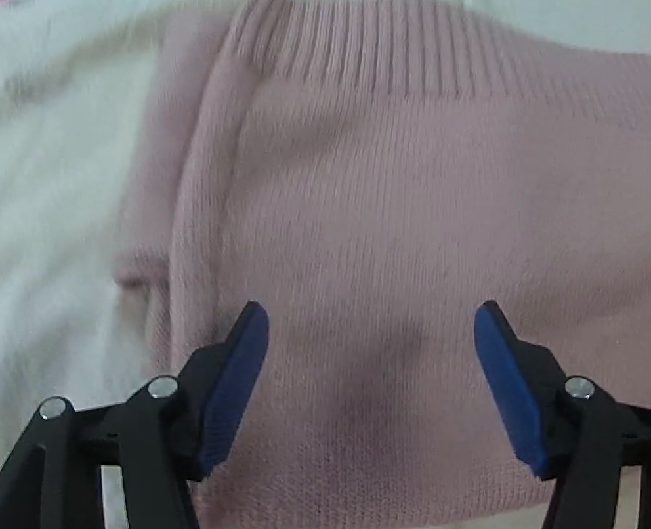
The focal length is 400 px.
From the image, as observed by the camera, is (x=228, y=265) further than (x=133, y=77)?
No

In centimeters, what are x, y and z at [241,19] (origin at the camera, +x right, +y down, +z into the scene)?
(-4.9, -12.9, 18.4)

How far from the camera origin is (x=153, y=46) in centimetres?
19.0

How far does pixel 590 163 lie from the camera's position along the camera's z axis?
0.169 meters

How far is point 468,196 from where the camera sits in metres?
0.169

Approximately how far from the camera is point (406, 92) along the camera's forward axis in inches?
7.31

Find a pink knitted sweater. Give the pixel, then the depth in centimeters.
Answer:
(434, 187), 17.1 centimeters

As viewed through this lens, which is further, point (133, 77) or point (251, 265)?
point (133, 77)

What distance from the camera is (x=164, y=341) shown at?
0.462ft

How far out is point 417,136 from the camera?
179mm

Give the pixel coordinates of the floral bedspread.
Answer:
(7, 187)

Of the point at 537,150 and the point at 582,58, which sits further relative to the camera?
the point at 582,58

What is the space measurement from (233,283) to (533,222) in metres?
0.130

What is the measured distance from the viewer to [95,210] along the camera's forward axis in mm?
158

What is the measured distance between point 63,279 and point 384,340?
136 mm

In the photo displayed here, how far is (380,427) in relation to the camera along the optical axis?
0.455ft

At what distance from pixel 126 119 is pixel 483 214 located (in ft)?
0.584

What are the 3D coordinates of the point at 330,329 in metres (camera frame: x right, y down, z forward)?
(0.002, 0.024, 0.151)

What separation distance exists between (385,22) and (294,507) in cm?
23.8
